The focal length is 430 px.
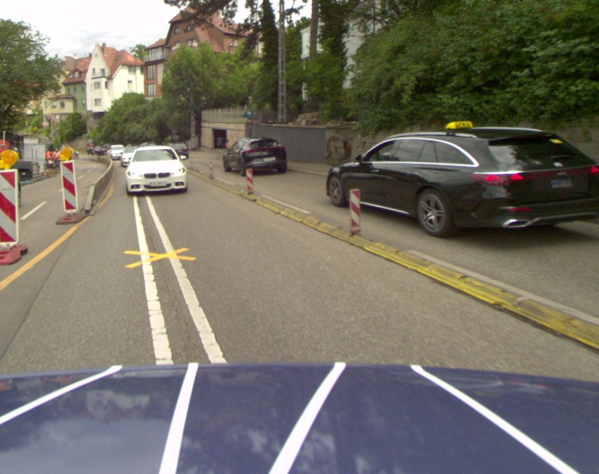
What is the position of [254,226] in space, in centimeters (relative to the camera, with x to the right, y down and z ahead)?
(-92, -20, 845)

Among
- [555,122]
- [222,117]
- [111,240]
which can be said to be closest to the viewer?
[111,240]

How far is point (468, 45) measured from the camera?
1041cm

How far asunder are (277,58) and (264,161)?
1157cm

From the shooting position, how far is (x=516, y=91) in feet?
33.1

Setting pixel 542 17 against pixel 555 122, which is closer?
pixel 542 17

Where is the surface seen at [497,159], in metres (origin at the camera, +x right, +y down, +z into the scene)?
(2.30, -0.99, 5.92)

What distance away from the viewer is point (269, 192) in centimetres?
1305

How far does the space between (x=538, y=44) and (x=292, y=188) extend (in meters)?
6.95

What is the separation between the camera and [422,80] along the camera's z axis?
11487 millimetres

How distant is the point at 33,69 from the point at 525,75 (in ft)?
112

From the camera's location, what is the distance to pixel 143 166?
12683 millimetres

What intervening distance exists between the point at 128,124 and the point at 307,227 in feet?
215

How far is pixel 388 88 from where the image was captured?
43.7 ft

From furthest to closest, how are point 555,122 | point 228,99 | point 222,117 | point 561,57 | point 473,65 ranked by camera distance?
point 228,99 → point 222,117 → point 473,65 → point 555,122 → point 561,57

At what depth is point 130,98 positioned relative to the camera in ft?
217

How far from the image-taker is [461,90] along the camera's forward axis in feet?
35.5

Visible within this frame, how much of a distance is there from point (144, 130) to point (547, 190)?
62.2 m

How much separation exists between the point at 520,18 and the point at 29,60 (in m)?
34.8

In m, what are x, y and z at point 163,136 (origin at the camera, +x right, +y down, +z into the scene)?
(-19.11, -13.73, 57.56)

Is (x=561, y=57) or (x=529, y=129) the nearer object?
(x=561, y=57)

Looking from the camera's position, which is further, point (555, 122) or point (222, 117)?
point (222, 117)

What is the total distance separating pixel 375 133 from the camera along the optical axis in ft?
49.5
